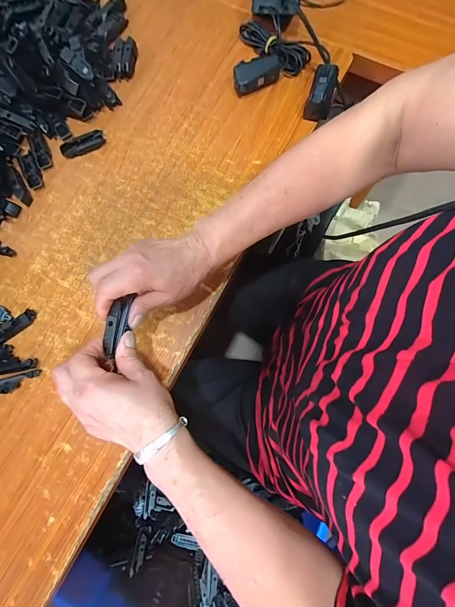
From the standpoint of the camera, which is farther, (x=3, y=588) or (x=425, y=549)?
(x=3, y=588)

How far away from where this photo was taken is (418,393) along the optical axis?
0.188 meters

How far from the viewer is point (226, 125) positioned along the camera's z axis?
0.450 metres

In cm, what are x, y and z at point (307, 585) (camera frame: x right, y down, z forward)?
(6.1, 21.5, 22.5)

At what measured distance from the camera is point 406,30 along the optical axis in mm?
475

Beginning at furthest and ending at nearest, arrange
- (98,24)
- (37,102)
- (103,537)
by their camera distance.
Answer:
1. (103,537)
2. (98,24)
3. (37,102)

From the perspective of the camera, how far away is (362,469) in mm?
196

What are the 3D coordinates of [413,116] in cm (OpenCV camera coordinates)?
(14.9, -14.9, 23.5)

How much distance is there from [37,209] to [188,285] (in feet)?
0.950

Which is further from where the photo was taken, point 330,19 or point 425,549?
point 330,19

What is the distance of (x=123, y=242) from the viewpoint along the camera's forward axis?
1.366 feet

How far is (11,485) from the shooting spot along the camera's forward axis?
0.345m

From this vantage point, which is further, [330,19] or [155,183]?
[330,19]

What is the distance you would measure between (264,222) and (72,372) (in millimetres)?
237

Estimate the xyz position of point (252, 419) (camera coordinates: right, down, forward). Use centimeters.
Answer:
(3.8, 17.3, 44.0)

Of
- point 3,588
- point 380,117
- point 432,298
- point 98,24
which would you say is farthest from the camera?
point 98,24

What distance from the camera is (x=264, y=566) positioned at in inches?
8.83

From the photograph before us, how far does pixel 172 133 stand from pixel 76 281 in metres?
0.265

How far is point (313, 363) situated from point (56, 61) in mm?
556

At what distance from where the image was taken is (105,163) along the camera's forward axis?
1.455 feet

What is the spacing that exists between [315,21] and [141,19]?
0.948ft

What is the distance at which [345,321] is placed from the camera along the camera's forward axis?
0.857 ft

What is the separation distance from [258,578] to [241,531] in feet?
0.100
